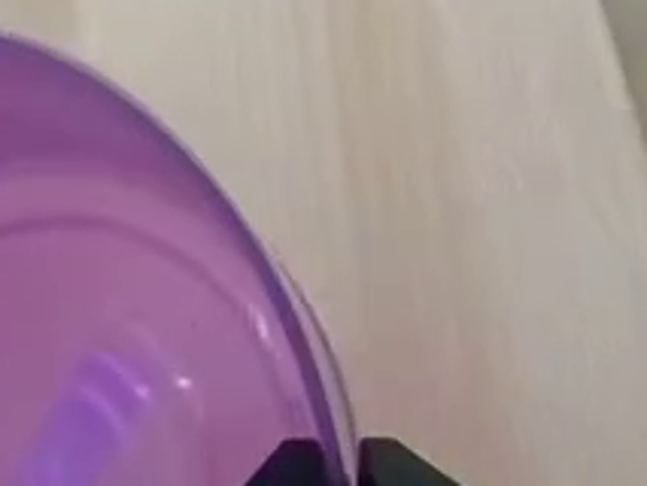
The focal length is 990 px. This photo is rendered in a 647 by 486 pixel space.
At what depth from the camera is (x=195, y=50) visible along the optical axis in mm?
219

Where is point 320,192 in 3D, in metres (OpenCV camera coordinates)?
(-0.001, -0.010, 0.197)

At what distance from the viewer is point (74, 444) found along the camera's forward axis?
138 mm

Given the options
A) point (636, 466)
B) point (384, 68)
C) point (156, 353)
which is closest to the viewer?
point (156, 353)

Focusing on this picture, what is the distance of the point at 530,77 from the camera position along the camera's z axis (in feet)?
0.625

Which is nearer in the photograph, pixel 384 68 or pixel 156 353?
pixel 156 353

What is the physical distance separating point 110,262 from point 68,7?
0.118 m

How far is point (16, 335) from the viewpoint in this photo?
5.51 inches

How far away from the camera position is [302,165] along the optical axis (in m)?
0.201

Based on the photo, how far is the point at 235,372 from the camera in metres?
0.133

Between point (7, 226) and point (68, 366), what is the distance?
22mm

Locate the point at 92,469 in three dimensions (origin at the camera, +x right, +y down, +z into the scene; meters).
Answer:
(-0.033, 0.032, 0.137)

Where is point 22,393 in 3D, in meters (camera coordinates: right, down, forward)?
(-0.044, 0.022, 0.140)

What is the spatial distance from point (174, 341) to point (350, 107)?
0.266 ft

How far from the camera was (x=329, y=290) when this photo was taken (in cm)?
19.1

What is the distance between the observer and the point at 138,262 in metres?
0.138

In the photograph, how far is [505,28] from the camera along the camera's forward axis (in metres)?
0.195

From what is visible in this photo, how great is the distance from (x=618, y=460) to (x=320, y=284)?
0.063 metres

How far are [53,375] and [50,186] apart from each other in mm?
27

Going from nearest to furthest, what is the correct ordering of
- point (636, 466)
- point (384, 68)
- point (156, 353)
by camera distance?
point (156, 353)
point (636, 466)
point (384, 68)

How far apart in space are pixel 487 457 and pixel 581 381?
2.1 centimetres

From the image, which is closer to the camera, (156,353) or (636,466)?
(156,353)
